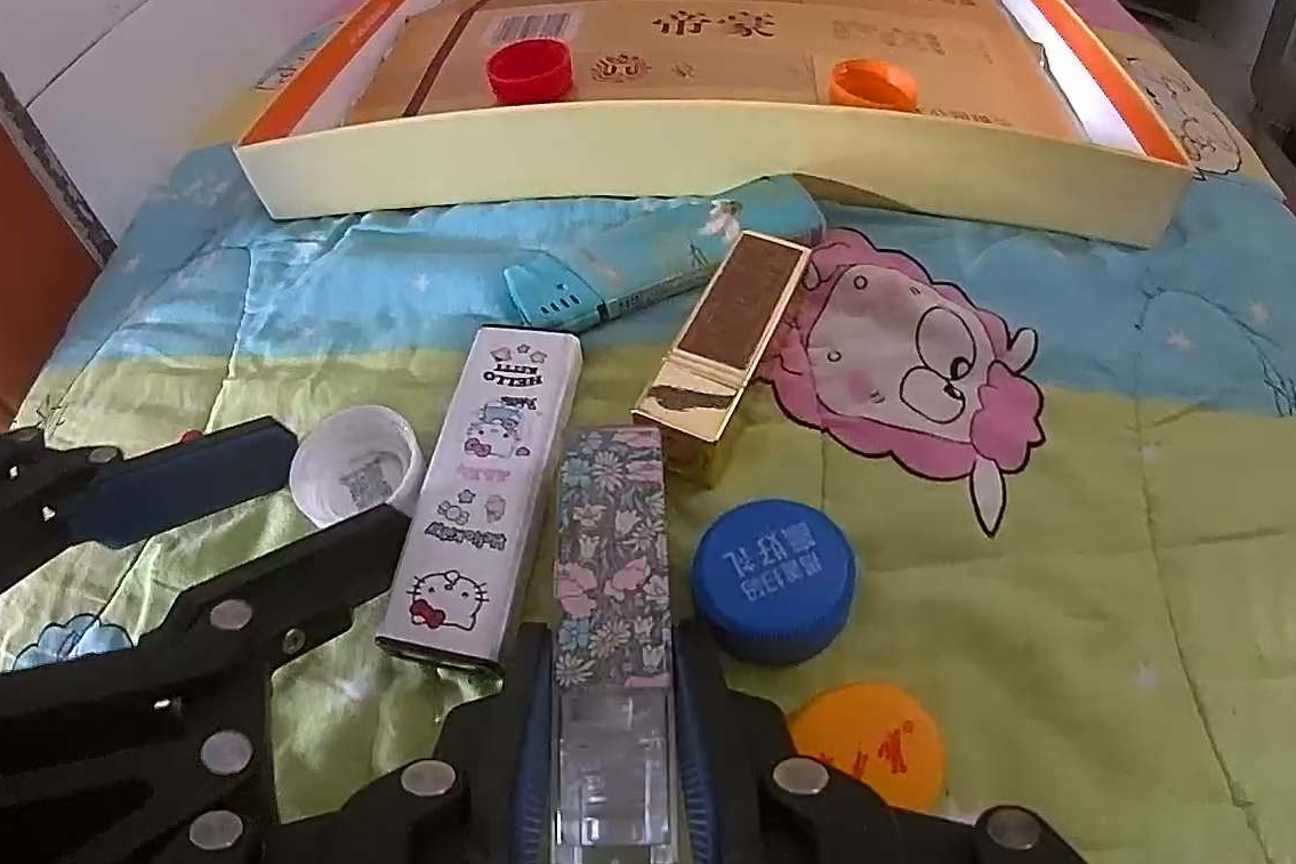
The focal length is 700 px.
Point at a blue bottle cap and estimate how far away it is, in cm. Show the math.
Position in the image: (774, 567)
Edges: (691, 566), (854, 599)
Size in pixels = √((854 - 691)² + (599 - 566)²) = 166 px
Physical size ≈ 3.0 cm
Depth = focal length · physical size / size in pixels = 700 · 3.0 / 166 = 12.7 cm
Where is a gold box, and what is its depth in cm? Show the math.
Position in the image: (723, 362)
Edges: (690, 317), (764, 354)
Size in pixels = √((764 - 690)² + (354 - 317)²) = 83 px
Physical size ≈ 1.8 cm
Depth = focal length · physical size / size in pixels = 700 · 1.8 / 83 = 15.2 cm
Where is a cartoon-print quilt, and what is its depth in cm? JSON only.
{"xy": [1140, 487], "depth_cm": 13.1}
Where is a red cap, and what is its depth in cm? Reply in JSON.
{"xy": [529, 71], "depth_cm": 23.3}
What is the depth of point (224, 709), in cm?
8.6
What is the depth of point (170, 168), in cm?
26.5
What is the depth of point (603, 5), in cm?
26.0
